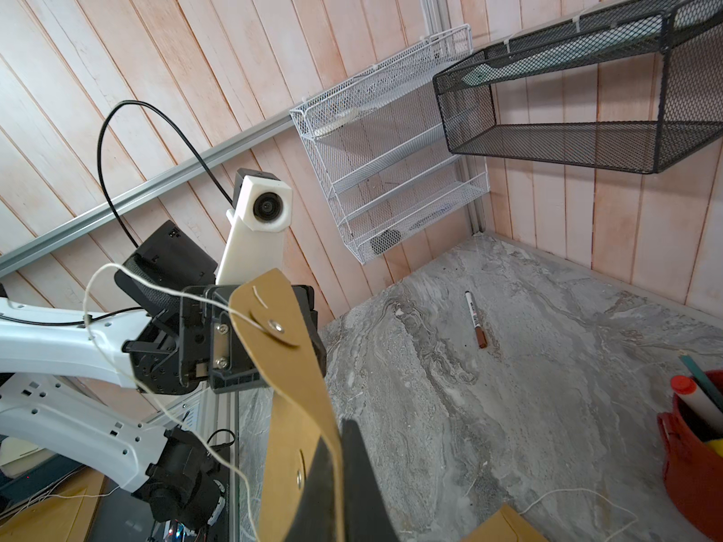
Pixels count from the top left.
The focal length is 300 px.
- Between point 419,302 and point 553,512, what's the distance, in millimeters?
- roughly 398 mm
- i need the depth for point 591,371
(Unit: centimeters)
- roughly 44.9 cm
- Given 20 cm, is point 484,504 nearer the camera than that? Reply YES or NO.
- NO
